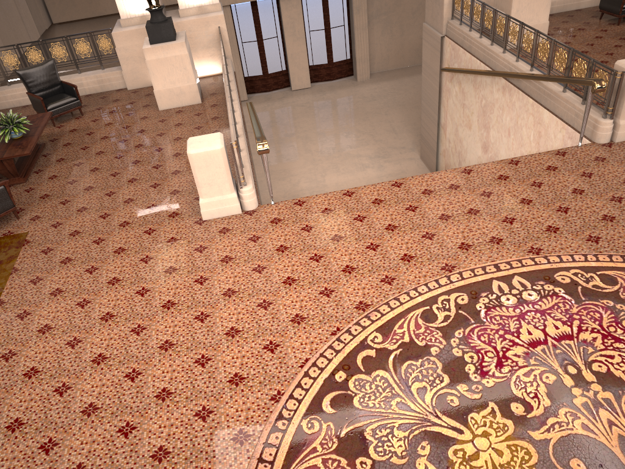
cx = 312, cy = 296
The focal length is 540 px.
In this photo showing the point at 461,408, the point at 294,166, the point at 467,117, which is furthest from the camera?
the point at 294,166

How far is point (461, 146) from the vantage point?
10.3m

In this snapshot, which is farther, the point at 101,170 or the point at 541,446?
the point at 101,170

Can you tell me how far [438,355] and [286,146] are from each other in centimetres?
1106

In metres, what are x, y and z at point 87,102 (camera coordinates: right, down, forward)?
(-3.98, -3.43, 9.52)

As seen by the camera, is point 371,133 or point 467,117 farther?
point 371,133

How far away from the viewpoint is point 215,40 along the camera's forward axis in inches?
374

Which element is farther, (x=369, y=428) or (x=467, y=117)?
(x=467, y=117)

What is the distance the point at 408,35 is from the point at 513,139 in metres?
10.6

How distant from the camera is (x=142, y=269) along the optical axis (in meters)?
5.44

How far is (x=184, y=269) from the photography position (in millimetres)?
5365

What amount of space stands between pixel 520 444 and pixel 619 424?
0.67 metres

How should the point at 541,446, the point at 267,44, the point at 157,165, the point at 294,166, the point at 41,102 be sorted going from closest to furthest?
1. the point at 541,446
2. the point at 157,165
3. the point at 41,102
4. the point at 294,166
5. the point at 267,44

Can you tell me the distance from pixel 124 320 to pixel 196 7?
22.7 ft

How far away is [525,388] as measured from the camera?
3.81m

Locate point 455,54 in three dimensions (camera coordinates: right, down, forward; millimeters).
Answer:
(2592, -4392, 9781)

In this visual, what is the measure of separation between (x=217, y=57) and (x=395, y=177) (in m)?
4.70

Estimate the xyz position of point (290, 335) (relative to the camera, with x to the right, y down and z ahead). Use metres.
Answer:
(-0.19, 0.33, 4.48)

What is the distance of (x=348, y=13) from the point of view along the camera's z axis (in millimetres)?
16309

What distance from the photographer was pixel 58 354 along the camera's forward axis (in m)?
4.62

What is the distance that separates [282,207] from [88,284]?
2201 millimetres

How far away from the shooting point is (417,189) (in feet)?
19.7

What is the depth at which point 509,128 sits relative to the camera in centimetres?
828
